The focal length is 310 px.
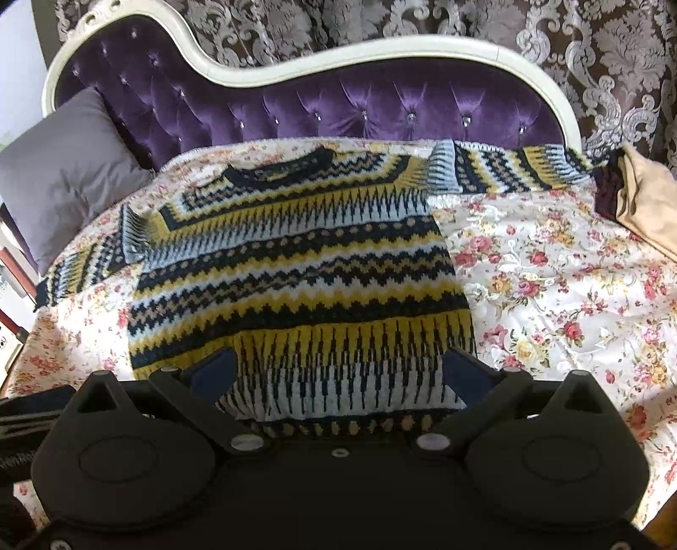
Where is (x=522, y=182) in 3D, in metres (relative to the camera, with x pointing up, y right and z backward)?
(0.139, 0.262, -0.390)

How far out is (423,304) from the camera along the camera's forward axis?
27.6 cm

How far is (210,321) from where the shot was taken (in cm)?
29.3

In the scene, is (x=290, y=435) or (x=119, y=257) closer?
(x=290, y=435)

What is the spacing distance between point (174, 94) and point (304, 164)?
435mm

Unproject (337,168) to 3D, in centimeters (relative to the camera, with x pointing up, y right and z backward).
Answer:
(17.1, -0.7, -47.4)

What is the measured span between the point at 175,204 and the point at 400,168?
38.1cm

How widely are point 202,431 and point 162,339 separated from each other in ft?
0.982

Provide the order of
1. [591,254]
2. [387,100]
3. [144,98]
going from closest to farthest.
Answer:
[591,254] < [387,100] < [144,98]

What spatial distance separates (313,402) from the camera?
0.785 ft

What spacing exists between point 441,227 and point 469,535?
348 millimetres

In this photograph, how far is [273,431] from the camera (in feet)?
0.780

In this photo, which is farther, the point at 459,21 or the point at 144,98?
the point at 144,98

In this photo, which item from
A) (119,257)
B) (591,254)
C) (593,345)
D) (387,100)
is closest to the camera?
(593,345)

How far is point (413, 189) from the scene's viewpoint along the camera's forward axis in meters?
0.390

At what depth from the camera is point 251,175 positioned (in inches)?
19.86

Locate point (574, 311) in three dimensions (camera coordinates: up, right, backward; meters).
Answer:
(-0.033, 0.225, -0.245)

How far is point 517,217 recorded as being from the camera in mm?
345

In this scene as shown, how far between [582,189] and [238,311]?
20.11 inches

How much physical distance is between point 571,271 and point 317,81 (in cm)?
52.3

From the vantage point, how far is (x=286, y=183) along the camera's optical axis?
46.3 cm

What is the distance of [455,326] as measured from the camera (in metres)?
0.253

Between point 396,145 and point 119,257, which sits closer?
point 119,257
